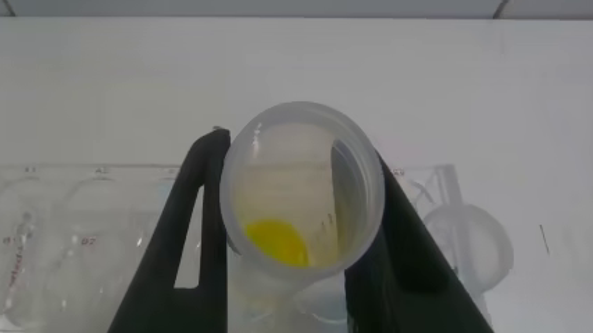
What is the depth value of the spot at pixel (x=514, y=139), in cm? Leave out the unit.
33.5
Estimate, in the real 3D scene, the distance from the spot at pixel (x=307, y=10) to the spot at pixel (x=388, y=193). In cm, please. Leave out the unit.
30.0
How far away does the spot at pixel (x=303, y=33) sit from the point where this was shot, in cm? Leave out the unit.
36.7
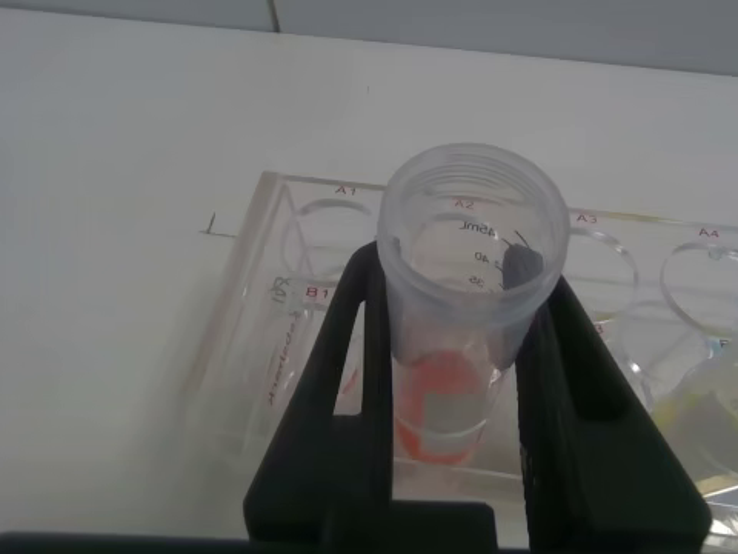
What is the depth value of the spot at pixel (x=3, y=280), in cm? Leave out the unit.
22.9
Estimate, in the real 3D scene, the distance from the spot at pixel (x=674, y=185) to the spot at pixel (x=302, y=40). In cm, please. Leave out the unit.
22.6
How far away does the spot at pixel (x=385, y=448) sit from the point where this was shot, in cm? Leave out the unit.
7.6
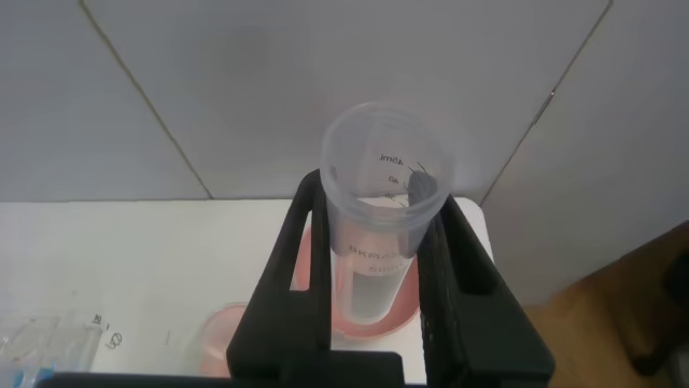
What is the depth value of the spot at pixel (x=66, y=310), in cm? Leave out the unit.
43.0
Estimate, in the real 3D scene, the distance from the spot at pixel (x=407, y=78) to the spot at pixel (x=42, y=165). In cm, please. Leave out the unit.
45.5
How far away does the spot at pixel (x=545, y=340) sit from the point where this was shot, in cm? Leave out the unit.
104.3
